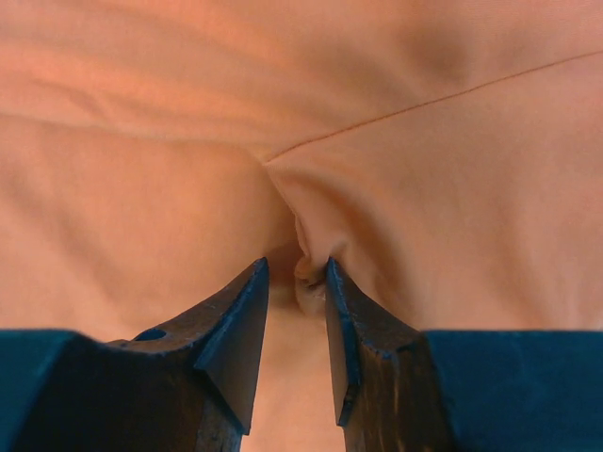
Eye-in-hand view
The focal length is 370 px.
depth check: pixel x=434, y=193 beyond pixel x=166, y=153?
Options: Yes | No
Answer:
Yes
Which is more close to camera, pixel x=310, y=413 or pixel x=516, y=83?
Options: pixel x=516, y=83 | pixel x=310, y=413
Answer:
pixel x=516, y=83
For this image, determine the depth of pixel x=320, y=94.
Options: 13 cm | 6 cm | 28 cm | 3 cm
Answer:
13 cm
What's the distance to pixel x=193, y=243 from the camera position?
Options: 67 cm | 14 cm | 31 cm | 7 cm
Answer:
14 cm
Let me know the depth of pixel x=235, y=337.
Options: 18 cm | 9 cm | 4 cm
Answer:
9 cm
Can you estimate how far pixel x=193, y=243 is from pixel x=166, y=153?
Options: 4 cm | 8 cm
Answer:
4 cm
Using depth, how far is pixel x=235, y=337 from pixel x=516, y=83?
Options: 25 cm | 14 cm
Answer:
14 cm
